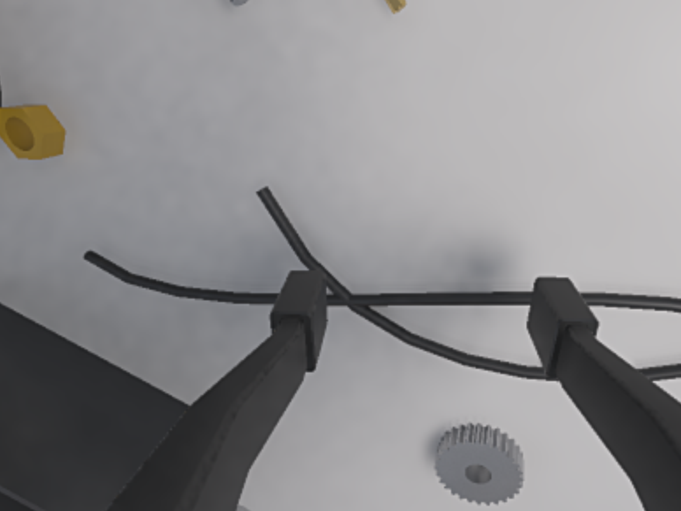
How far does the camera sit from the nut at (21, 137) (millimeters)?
That's 202 mm.
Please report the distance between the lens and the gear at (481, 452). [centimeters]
About 18.1 cm.
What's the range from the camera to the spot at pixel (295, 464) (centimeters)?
It's 23.9 cm away.
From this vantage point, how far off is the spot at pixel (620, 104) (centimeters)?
Roughly 12.3 cm.
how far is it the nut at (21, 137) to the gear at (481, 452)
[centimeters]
My estimate is 22.3 cm.
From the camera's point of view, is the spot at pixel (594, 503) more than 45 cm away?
No
